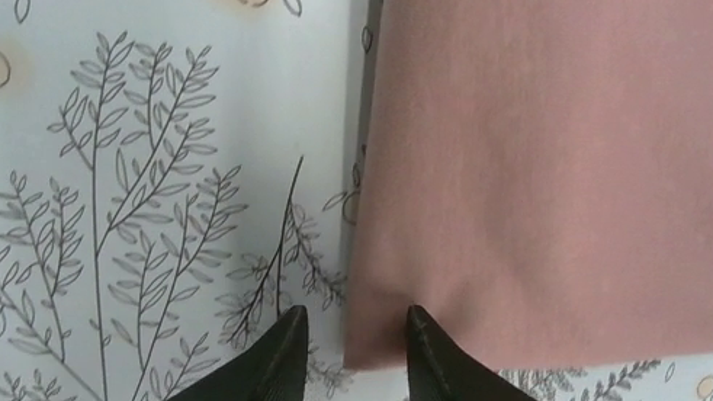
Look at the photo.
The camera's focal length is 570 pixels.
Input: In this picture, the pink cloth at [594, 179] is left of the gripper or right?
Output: The pink cloth at [594, 179]? right.
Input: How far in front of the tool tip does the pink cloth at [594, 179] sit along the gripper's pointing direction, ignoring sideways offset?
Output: Estimated 3.4 cm.
